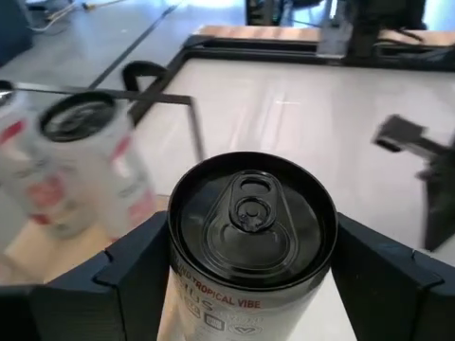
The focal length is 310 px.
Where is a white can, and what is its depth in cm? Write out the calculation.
Location: (86, 122)
Endpoints: (70, 177), (136, 148)
Size in the image = √((136 − 70)² + (177 − 148)²) = 72 px
True size ≈ 5.0 cm
Depth = focal length × true size / size in the image = 310 × 5.0 / 72 = 21.5 cm
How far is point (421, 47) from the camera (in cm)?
59.5
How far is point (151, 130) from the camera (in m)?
0.548
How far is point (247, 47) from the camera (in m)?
0.720
